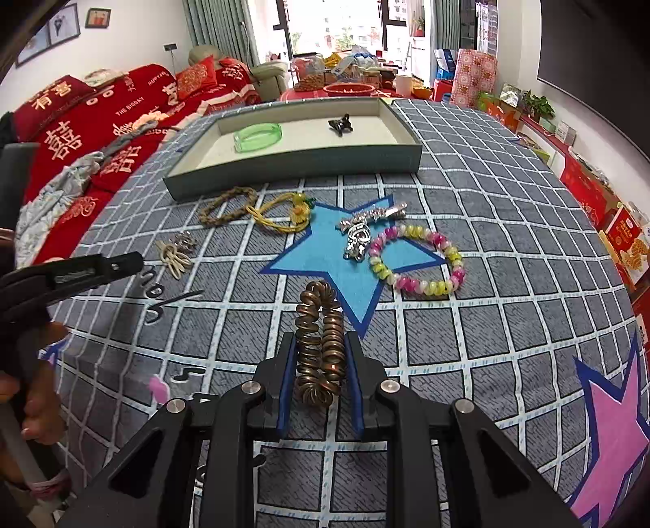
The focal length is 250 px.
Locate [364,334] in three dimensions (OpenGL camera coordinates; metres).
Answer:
(0.028, -0.034, -0.146)

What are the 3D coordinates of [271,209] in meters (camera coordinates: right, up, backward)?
(-0.044, 0.064, -0.224)

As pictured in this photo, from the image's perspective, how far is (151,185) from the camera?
12.23 inches

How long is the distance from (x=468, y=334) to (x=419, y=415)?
101 millimetres

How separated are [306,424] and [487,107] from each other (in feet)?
8.806

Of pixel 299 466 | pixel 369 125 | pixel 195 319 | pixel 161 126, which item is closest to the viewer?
pixel 299 466

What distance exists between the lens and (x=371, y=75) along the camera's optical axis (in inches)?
34.05

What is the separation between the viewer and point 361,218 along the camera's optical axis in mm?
195

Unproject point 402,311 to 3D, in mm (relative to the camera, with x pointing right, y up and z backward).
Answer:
(53, -21, -151)

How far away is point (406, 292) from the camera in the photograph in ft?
0.521

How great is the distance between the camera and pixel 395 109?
0.386 metres

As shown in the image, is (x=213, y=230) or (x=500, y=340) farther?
(x=213, y=230)

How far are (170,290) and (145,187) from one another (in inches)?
9.93

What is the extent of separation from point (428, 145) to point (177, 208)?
0.331 meters

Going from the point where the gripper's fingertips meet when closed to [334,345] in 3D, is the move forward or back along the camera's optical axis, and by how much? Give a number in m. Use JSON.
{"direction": "back", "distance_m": 0.020}

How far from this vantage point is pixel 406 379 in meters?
0.126

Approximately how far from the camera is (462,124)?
13.52 inches

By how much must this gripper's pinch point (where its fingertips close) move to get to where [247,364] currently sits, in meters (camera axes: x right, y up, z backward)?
(-0.044, -0.016, -0.012)

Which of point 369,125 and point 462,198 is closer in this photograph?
point 462,198

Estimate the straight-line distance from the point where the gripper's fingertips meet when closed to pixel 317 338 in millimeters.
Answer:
17

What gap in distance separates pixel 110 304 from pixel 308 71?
149.2 centimetres

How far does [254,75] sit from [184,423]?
104.91 inches

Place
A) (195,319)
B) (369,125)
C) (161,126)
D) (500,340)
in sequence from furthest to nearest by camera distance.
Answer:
(161,126) > (369,125) > (195,319) > (500,340)

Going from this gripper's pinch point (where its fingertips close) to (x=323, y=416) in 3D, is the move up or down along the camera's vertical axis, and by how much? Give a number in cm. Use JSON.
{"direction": "down", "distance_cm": 3.7}

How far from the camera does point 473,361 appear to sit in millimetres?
124

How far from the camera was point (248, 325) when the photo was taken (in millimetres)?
157

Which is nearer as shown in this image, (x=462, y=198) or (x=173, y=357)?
(x=173, y=357)
